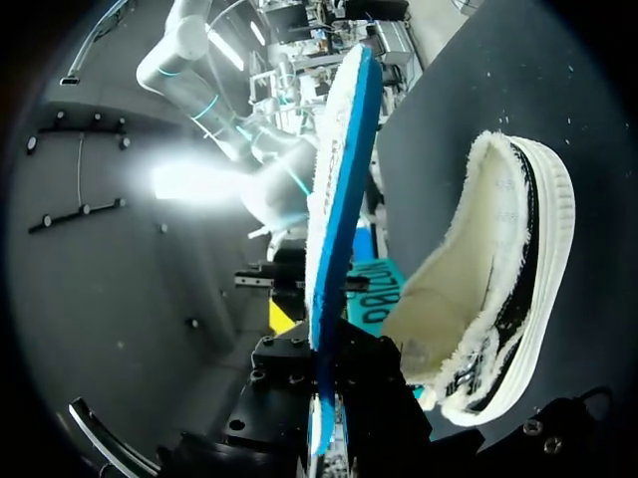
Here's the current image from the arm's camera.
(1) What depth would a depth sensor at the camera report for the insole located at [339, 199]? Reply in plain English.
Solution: Its depth is about 67 mm.
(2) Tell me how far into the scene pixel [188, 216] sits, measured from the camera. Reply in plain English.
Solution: I'd estimate 2622 mm.
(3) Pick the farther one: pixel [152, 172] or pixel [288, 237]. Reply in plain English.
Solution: pixel [152, 172]
